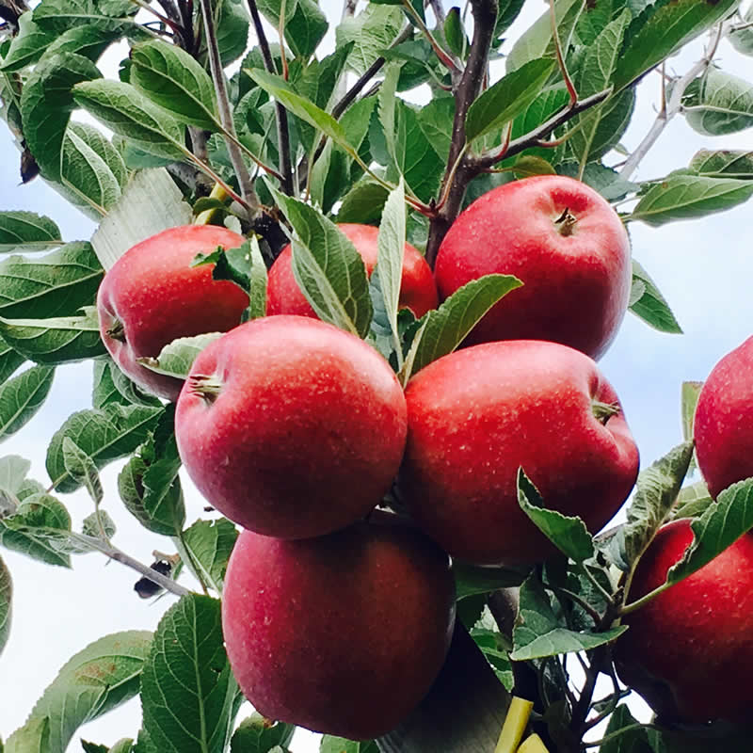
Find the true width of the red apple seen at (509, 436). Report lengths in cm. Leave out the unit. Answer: 7.1
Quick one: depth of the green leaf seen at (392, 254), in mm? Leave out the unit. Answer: 505
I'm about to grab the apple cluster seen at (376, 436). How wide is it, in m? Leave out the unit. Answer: 0.178
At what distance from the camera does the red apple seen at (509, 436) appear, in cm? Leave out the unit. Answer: 46.1
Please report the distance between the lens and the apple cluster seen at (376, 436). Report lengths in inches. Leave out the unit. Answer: 17.8
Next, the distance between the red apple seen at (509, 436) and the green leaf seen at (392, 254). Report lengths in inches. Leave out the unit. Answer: 3.2
